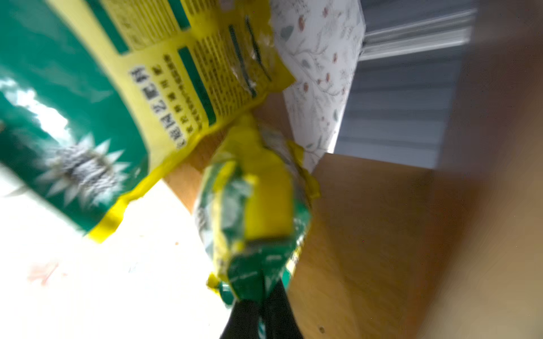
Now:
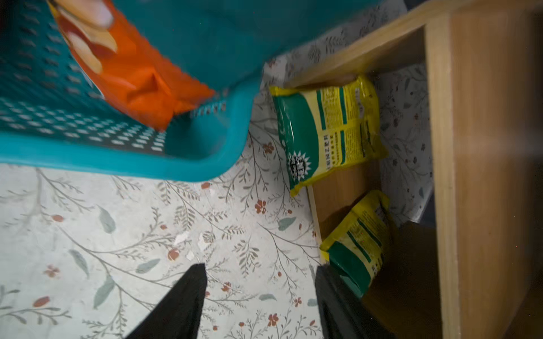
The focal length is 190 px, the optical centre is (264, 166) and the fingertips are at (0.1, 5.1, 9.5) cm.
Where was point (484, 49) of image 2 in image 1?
out of view
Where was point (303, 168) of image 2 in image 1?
[102, 171]
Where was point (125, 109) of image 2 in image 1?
out of view
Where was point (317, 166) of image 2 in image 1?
[147, 152]
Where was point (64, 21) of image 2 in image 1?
out of view
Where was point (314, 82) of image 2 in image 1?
out of view
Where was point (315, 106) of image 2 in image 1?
out of view
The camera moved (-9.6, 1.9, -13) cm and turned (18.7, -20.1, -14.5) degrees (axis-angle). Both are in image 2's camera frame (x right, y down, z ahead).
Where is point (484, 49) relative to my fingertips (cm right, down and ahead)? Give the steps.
In image 1: out of view, so can't triangulate
Depth by eye ≈ 13.8 cm
Right of the camera ≈ 16.1 cm
Down from the camera ≈ -7.9 cm
Offset = (right, down, depth) − fingertips = (16.1, -7.9, 13.8) − (0.1, 5.1, 9.5) = (16.0, -13.0, 4.3) cm
If I closed now, would that point be between the fingertips? no
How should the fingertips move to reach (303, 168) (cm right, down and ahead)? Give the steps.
In image 1: (102, 171)
Lens distortion: small
With the camera's turn undone = (102, 171) rotated by (-18.7, 20.1, 14.5) degrees = (187, 201)
Disparity in x = 187 − 303 = -116 px
Pixels from centre = 187 − 264 = -77 px
Depth = (focal length × move right − pixels from centre × move ahead) / disparity = (190 × (-9.6) − (-77) × (-13)) / (-116) = (-1824 − 1001) / (-116) = -2825 / (-116) = 24.4 cm
Right of the camera = (x − centre x) × depth / focal length = (303 − 264) × 24.4 / 190 = 5.0 cm
Down from the camera = (y − centre y) × depth / focal length = (168 − 166) × 24.4 / 190 = 0.3 cm
Offset = (right, down, depth) − fingertips = (5.0, 0.3, 24.4) − (0.1, 5.1, 9.5) = (4.9, -4.8, 14.9) cm
If I closed now, would that point be between the fingertips? no
